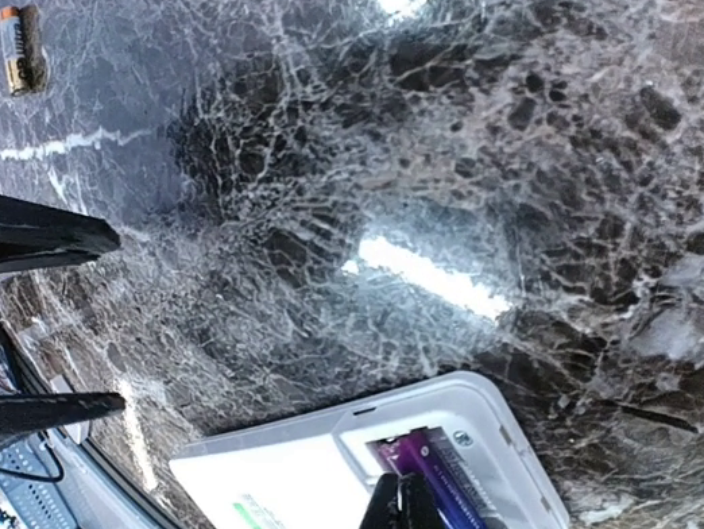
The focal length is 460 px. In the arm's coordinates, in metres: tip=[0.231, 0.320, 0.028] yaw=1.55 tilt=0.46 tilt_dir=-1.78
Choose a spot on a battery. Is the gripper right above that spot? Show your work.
Battery: at (18, 73)
Spot straight below the gripper: (430, 445)
Gap right in the image ≈ -0.188 m
Gap up in the image ≈ 0.106 m
Image right, in the arm's axes = (cos(yaw), sin(yaw)) = (cos(1.55), sin(1.55)) = (0.021, 1.000)
Image up, in the arm's axes = (-sin(yaw), cos(yaw)) = (-1.000, 0.021)
Move = gap right × image right + gap up × image up = -0.188 × (0.021, 1.000) + 0.106 × (-1.000, 0.021) = (-0.110, -0.186) m
Target = tip + move = (0.231, 0.320) + (-0.110, -0.186) = (0.121, 0.134) m
Distance to move = √((-0.110)² + (-0.186)²) = 0.216 m
Lined up (within 0.02 m)? 0.216 ≥ 0.02, so no
